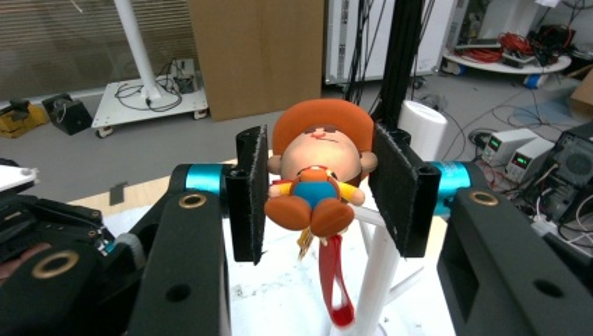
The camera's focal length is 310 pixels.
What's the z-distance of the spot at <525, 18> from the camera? It's 90.6 in away.
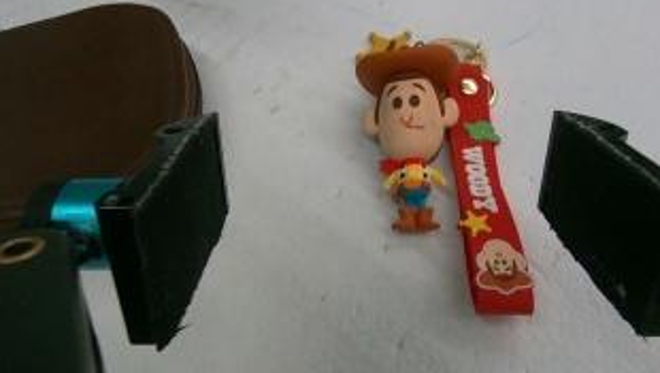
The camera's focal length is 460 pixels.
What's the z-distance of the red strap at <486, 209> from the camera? It's 6.0 in away.
